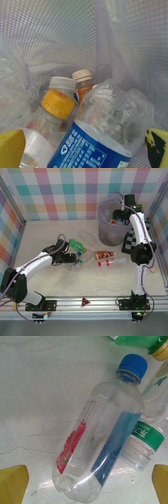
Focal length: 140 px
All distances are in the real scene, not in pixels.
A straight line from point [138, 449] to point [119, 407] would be 5.3 centimetres long.
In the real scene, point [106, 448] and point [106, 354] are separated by 12.3 centimetres, point to point.
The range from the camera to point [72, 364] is 17.0 centimetres.
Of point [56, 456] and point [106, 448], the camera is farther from point [56, 456].
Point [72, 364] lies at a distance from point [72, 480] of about 13.1 centimetres.
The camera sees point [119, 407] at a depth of 12.7 centimetres.
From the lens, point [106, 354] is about 17.7 centimetres away.
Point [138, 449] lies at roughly 14.5 centimetres from the camera.
